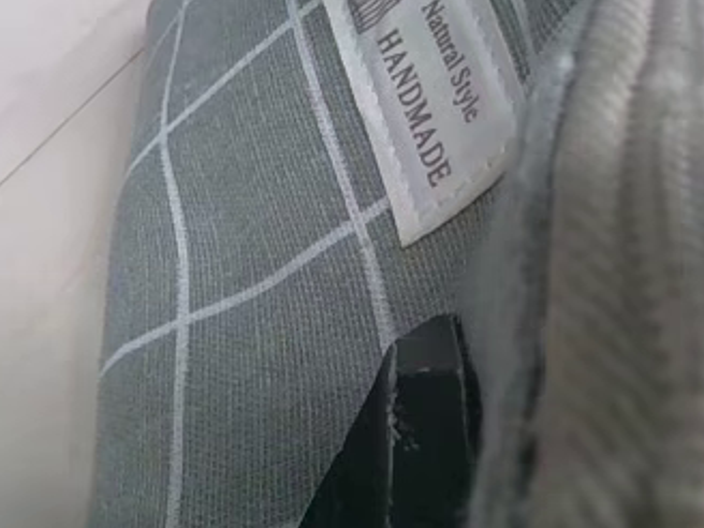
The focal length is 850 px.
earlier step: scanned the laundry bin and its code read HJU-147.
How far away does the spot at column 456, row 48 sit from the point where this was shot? approx. 0.115 meters
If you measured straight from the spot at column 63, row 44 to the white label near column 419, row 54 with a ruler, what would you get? approx. 0.148 meters
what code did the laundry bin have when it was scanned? the laundry bin's code was HJU-147.
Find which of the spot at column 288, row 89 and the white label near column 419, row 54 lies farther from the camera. the spot at column 288, row 89
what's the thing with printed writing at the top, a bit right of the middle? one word label
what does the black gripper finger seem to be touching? grey checked fabric
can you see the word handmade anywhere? yes, the word handmade is printed near the top.
